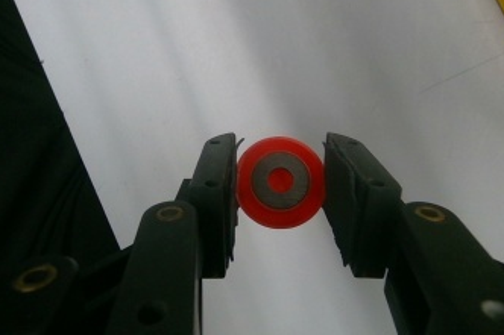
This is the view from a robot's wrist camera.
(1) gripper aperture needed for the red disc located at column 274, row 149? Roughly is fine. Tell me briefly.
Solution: Measured across, the red disc located at column 274, row 149 comes to 1 inch.
